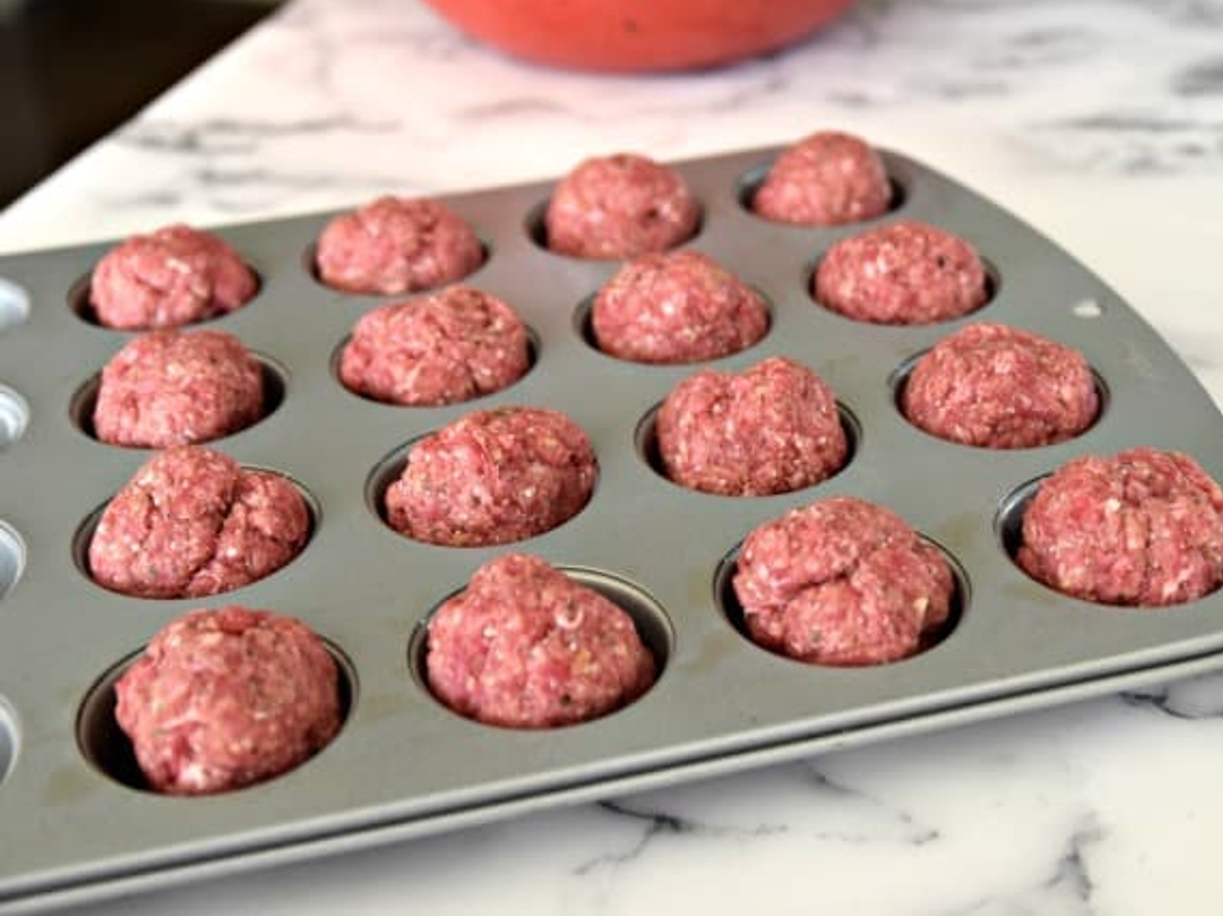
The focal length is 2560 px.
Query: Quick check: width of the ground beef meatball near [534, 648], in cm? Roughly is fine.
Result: about 4 centimetres
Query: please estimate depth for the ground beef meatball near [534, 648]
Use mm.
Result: about 452 millimetres
